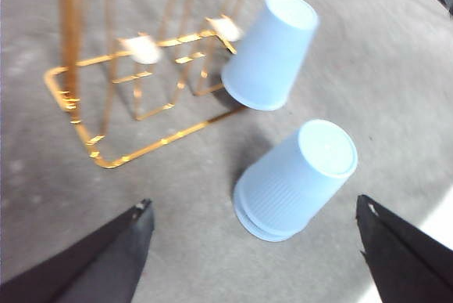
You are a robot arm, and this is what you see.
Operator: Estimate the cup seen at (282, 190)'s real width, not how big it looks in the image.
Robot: around 0.070 metres
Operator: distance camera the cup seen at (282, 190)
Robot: around 0.311 metres
